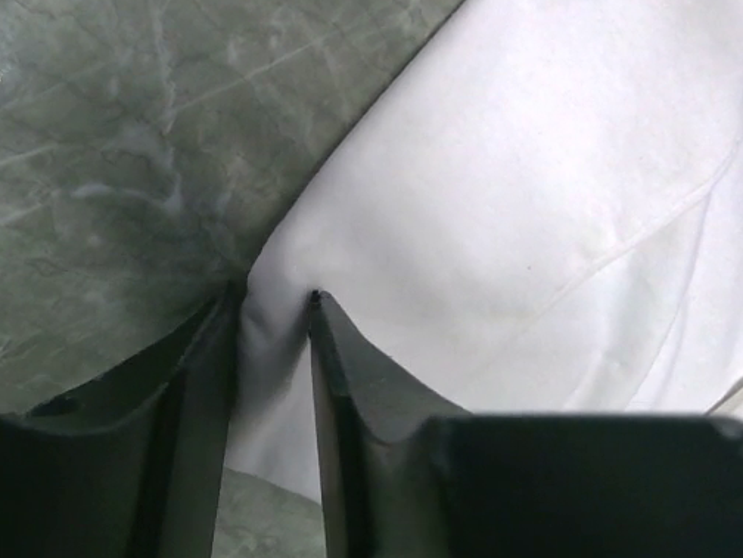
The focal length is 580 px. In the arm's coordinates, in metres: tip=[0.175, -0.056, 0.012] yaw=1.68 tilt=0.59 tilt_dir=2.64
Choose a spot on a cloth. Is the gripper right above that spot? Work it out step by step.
Cloth: pixel (538, 222)
Spot straight below the gripper: (269, 295)
Offset right in the image ≈ 0.081 m
Offset up in the image ≈ 0.011 m
Image right, in the arm's axes = (cos(yaw), sin(yaw)) = (cos(1.68), sin(1.68)) = (-0.109, 0.994)
Image up, in the arm's axes = (-sin(yaw), cos(yaw)) = (-0.994, -0.109)
Move = offset right × image right + offset up × image up = 0.081 × (-0.109, 0.994) + 0.011 × (-0.994, -0.109) = (-0.020, 0.079) m
Target = tip + move = (0.175, -0.056) + (-0.020, 0.079) = (0.155, 0.023) m
Length of the move = √((-0.020)² + 0.079²) = 0.081 m
Lined up (within 0.02 m)? 0.081 ≥ 0.02, so no
